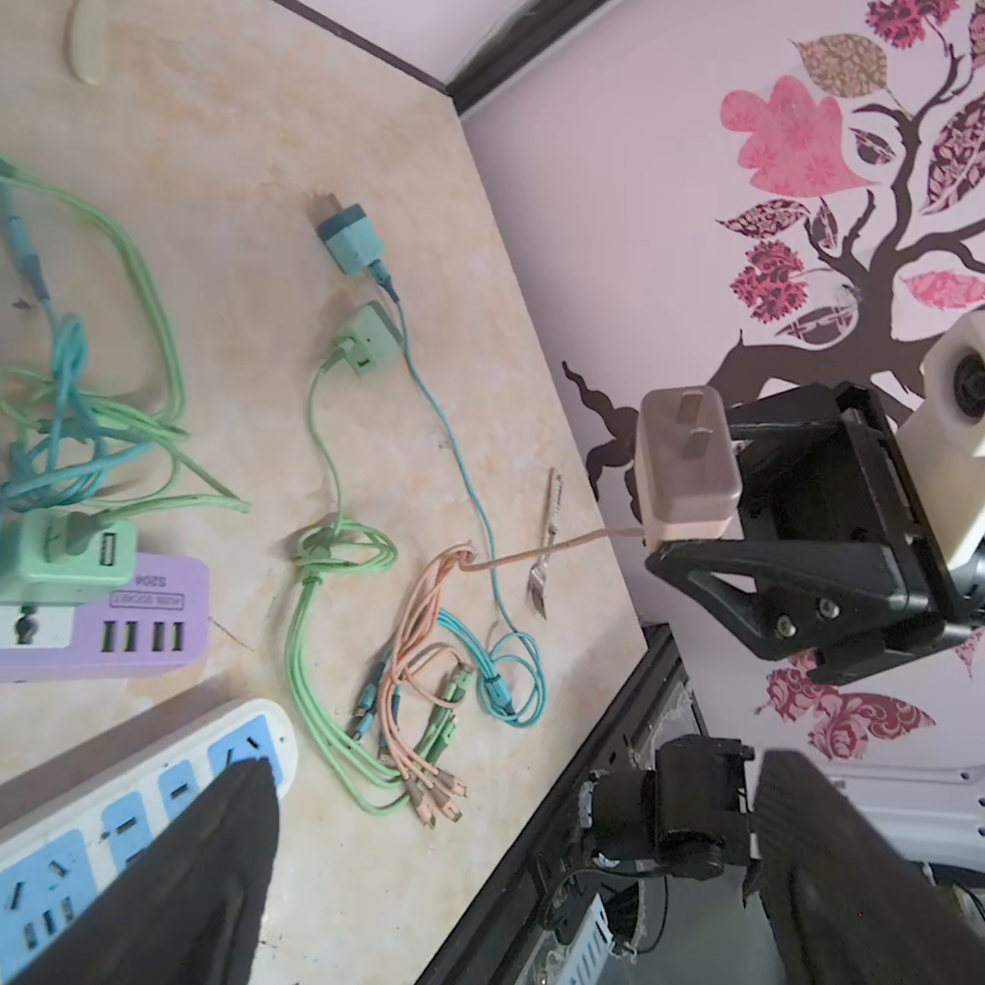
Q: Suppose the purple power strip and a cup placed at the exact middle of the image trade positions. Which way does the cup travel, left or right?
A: Left.
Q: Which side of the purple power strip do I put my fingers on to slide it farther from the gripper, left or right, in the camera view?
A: Right.
